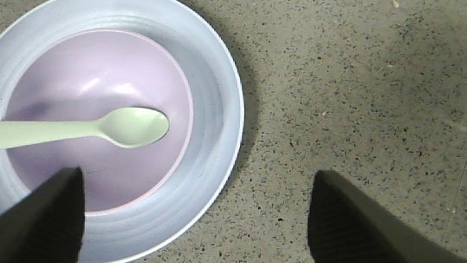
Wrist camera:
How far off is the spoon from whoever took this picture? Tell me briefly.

It's about 13.2 inches away.

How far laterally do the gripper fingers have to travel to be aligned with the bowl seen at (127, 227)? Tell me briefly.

For the bowl seen at (127, 227): 2.1 inches to the left.

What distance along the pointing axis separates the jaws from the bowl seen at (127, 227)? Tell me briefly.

About 6.3 inches.

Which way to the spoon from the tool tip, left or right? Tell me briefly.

Easy: left.

